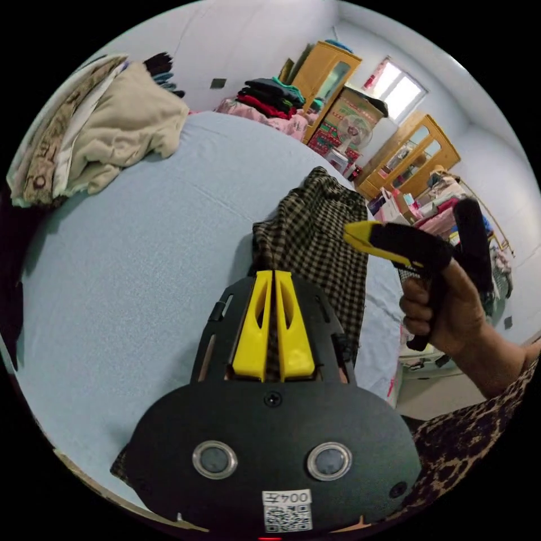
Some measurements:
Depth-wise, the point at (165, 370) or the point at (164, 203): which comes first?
Going with the point at (165, 370).
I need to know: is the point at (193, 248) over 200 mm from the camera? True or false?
true
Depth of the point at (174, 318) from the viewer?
I'd estimate 217 mm.
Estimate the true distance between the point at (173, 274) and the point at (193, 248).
I get 61 mm.
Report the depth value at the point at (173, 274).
It's about 241 mm away.
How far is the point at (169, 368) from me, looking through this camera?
Approximately 185 mm.
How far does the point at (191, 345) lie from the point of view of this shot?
Estimated at 211 mm.
